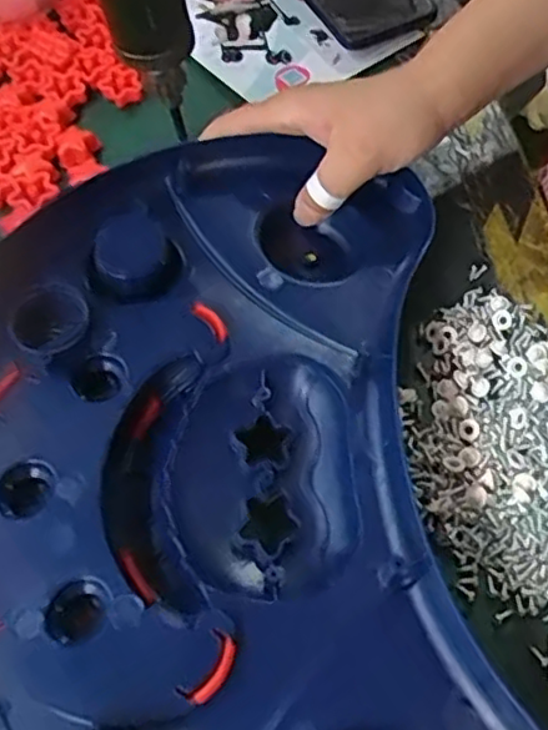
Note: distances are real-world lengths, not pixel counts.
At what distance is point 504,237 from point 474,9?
0.124 m

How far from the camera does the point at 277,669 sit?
27.8cm

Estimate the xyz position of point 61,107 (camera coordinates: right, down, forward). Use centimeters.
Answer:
(-12.5, -15.3, 44.1)

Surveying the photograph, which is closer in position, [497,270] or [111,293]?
[111,293]

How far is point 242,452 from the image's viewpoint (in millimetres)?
326

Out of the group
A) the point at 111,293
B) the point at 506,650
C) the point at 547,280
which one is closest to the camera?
the point at 506,650

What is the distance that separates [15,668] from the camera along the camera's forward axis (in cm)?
28.0

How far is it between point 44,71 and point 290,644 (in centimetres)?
35.9

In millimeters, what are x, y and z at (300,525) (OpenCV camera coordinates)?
(12, 62, 310)

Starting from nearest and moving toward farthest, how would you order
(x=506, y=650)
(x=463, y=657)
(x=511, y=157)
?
(x=463, y=657)
(x=506, y=650)
(x=511, y=157)

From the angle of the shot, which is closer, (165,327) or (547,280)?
(165,327)

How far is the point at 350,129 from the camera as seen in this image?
345 millimetres

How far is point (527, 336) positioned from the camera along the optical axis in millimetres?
365

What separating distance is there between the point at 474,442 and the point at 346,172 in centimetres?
14.0

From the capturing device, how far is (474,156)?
43.0 cm

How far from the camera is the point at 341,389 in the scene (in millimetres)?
332

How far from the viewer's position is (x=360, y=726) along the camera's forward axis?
0.891 ft

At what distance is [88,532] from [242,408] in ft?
0.253

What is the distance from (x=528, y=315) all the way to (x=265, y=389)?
5.71 inches

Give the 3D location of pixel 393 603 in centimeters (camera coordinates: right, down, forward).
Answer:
(4.6, 8.7, 29.0)

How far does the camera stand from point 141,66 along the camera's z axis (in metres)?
0.374

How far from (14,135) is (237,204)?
5.89 inches

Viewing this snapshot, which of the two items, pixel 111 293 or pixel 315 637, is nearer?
pixel 315 637
